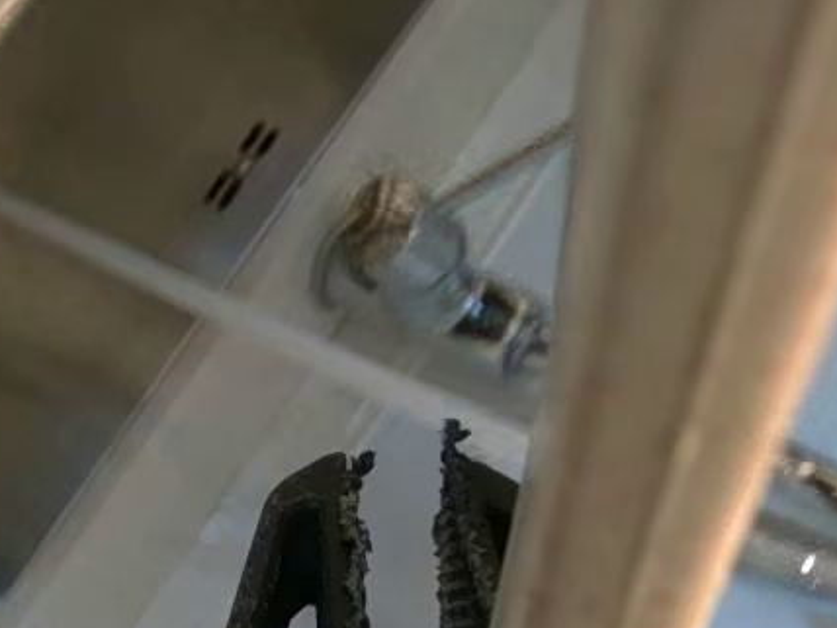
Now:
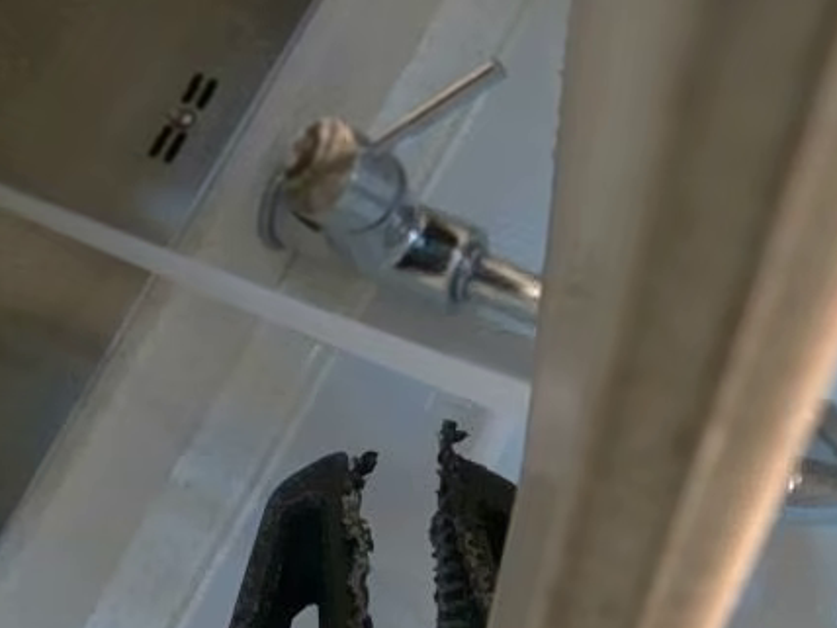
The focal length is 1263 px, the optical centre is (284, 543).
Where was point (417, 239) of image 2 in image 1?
[474, 306]
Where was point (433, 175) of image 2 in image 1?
[495, 240]
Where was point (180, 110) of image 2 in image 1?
[239, 157]
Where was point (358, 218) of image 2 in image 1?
[415, 278]
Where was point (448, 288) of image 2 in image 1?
[503, 359]
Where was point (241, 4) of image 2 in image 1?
[309, 56]
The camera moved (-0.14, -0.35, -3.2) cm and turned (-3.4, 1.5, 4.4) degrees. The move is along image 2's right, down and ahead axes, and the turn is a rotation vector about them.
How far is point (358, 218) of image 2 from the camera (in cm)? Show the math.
Match in image 1: (415, 278)
Lens distortion: small
Without the rotation = (415, 278) rotated by (3.4, -1.5, -4.4) degrees = (359, 191)
Shift in y = 191 - 218 = -27 px
Pixels from centre = 191 - 543 = -352 px
Depth = (focal length * move down - pixels from centre * move ahead) / shift = (1263 * (-0.35) - (-352) * (-3.2)) / (-27) = (-442.05 - 1126.4) / (-27) = -1568.45 / (-27) = 58.1 cm
